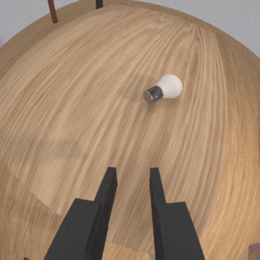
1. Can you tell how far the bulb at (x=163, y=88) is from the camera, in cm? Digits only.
19.9
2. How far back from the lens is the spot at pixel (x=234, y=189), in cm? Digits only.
71.5
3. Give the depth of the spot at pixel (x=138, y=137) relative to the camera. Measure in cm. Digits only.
20.3
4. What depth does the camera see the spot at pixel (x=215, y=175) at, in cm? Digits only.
18.1
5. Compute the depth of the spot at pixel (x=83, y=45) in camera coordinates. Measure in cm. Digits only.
30.3
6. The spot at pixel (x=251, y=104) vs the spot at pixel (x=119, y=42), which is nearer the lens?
spot at pixel (x=119, y=42)
